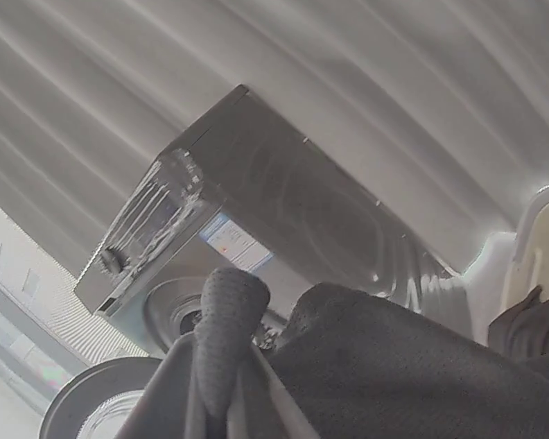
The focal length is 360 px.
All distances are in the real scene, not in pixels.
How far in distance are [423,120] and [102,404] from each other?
3.232 feet

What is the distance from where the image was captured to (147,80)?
91.7 centimetres

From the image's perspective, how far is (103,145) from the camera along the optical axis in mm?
1114

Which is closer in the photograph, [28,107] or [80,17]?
[80,17]

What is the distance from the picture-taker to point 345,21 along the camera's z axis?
0.74 meters

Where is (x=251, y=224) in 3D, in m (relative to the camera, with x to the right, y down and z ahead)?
(-0.036, 0.008, 0.574)

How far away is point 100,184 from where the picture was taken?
120.9 centimetres

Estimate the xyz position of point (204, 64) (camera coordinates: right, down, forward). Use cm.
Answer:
(-18.4, -41.5, 89.6)

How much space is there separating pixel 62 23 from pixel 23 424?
424.1cm

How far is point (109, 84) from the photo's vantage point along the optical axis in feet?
3.32

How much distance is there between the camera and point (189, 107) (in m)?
0.95

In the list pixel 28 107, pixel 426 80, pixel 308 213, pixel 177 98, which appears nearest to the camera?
pixel 308 213

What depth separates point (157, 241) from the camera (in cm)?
62.4

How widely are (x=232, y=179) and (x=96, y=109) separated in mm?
693

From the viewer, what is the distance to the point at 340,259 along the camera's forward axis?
674 millimetres

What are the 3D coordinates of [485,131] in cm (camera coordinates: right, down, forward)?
(54.5, -20.2, 85.1)

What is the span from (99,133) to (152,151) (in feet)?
0.72

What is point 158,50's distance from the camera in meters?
0.89

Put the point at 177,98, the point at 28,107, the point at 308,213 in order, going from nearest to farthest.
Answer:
the point at 308,213
the point at 177,98
the point at 28,107

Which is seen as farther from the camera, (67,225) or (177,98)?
(67,225)

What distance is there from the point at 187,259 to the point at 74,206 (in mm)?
890

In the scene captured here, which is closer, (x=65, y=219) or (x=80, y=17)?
(x=80, y=17)

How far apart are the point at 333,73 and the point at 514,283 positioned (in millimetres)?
606
